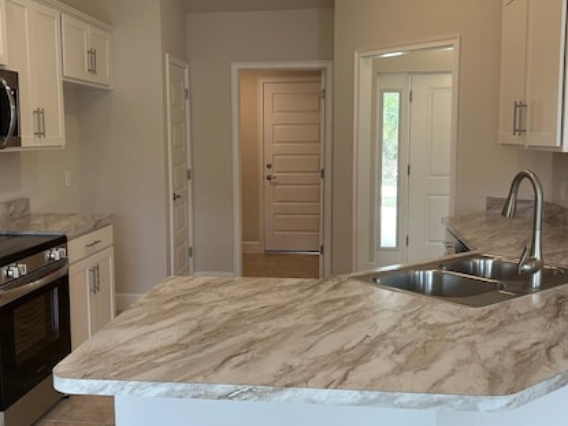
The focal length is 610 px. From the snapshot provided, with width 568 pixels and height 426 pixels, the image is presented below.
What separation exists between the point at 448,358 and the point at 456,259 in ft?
3.69

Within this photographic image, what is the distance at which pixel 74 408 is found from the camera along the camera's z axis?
125 inches

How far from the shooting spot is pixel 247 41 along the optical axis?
5769 mm

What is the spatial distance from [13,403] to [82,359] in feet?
5.46

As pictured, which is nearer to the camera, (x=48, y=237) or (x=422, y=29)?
(x=48, y=237)

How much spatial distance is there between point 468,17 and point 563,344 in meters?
3.14

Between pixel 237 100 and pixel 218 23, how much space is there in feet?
2.41

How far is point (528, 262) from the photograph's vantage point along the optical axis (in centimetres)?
220

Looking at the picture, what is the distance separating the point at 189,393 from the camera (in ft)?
4.06

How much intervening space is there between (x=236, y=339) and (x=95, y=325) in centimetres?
244

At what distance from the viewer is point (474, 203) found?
415cm

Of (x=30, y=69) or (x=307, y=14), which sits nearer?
(x=30, y=69)

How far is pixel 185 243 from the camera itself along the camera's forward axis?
5.72 meters

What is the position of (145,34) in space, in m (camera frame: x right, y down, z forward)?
(-1.08, -1.39, 4.79)

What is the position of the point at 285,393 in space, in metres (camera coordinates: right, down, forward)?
(0.00, 0.36, 1.21)

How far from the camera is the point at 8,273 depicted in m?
2.65

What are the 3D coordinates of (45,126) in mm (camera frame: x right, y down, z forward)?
(-1461, -528, 3738)

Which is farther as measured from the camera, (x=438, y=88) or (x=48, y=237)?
(x=438, y=88)

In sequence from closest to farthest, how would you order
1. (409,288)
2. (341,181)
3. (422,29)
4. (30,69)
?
(409,288) < (30,69) < (422,29) < (341,181)

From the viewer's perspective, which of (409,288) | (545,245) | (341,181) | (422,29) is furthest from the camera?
(341,181)

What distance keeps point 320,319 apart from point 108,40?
3787mm

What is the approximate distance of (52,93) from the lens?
3.82 m

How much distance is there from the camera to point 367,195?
5.11 metres
